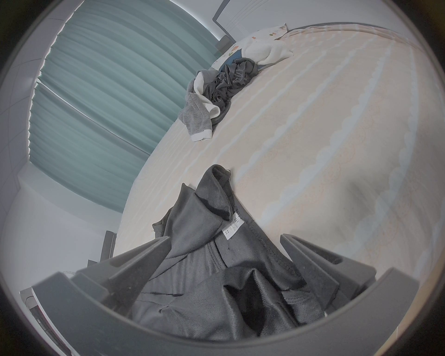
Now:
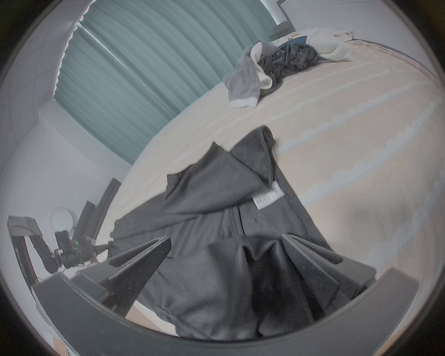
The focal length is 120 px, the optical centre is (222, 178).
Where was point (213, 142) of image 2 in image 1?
[183, 184]
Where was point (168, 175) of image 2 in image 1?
[153, 224]
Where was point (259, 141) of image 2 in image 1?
[213, 182]
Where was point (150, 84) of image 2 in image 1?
[117, 131]
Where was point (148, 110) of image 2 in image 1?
[123, 156]
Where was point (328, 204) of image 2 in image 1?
[281, 222]
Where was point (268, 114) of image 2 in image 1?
[221, 144]
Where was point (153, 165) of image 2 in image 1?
[141, 212]
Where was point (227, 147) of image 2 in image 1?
[195, 185]
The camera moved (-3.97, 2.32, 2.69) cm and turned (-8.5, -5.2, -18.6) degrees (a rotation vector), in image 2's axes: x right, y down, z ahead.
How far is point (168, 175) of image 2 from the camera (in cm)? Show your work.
Same point in image 1: (153, 224)
Lens distortion: too large to triangulate
Estimated depth: about 21.7 cm
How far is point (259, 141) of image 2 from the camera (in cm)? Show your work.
Same point in image 1: (213, 182)
Lens distortion: small
Without the rotation = (213, 182) rotated by (8.5, 5.2, 18.6) degrees = (226, 163)
Parallax in x = 226 - 259 = -33 px
Pixels from centre = 226 - 222 = 4 px
Depth = (focal length * move right - pixels from centre * move ahead) / parallax = (120 * (-3.97) - 4 * 2.69) / (-33) = (-476.4 - 10.76) / (-33) = -487.16 / (-33) = 14.8 cm
